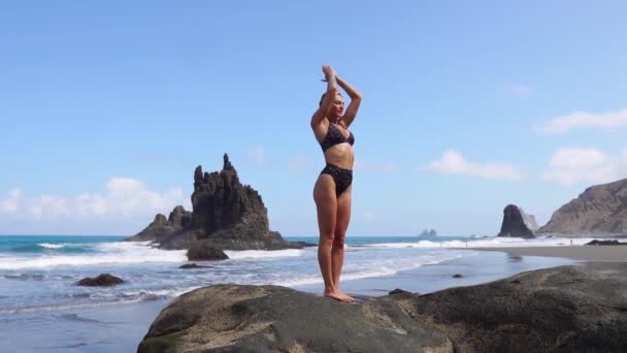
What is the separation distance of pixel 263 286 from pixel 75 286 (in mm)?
14000

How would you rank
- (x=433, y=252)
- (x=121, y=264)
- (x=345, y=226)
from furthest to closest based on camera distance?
(x=433, y=252) > (x=121, y=264) > (x=345, y=226)

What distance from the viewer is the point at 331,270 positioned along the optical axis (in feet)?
20.3

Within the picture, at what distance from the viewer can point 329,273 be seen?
611 centimetres

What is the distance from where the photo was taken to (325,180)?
238 inches

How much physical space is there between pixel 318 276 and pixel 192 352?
16466 mm

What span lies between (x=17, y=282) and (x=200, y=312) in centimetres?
1698

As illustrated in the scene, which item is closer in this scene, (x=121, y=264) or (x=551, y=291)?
(x=551, y=291)

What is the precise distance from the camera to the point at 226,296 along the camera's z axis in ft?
17.5

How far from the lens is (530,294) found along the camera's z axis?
216 inches

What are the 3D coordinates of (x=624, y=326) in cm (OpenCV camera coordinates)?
(273, 132, 505)

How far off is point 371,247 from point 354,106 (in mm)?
65274

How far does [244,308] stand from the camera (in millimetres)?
4918

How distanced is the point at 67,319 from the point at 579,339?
8.97m

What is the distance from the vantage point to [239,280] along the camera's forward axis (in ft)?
64.3

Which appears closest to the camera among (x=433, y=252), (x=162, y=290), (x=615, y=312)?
(x=615, y=312)

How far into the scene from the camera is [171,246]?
172 feet

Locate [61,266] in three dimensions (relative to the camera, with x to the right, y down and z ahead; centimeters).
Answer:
(-1358, 486, 3095)

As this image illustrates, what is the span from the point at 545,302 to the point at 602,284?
2.35 feet

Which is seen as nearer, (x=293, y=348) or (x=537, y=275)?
(x=293, y=348)

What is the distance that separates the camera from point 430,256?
38.1 metres

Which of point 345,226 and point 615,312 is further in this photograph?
point 345,226

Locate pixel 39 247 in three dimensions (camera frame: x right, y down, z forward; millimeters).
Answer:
(-29638, 7647, 62219)
